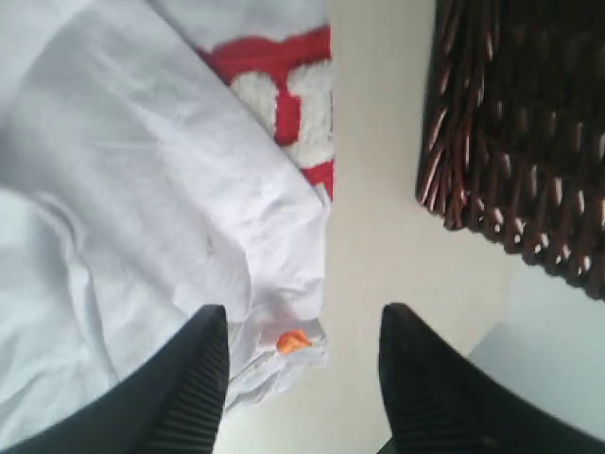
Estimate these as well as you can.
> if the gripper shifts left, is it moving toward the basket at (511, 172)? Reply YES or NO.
NO
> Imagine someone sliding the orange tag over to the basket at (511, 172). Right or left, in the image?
right
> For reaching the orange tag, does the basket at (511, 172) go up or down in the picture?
down
